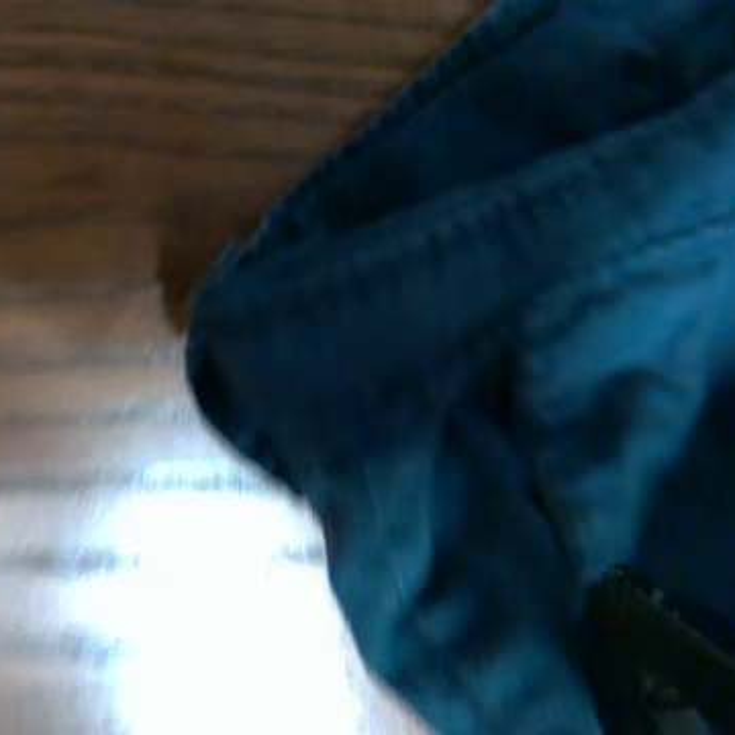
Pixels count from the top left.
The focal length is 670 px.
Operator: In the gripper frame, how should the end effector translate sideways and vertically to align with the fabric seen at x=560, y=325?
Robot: It's 4.6 cm to the right and 3.2 cm up in the gripper's frame.
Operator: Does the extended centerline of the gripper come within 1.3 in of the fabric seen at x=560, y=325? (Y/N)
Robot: N
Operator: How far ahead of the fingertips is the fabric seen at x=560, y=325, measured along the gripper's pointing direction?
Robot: Looks like 2.7 cm.
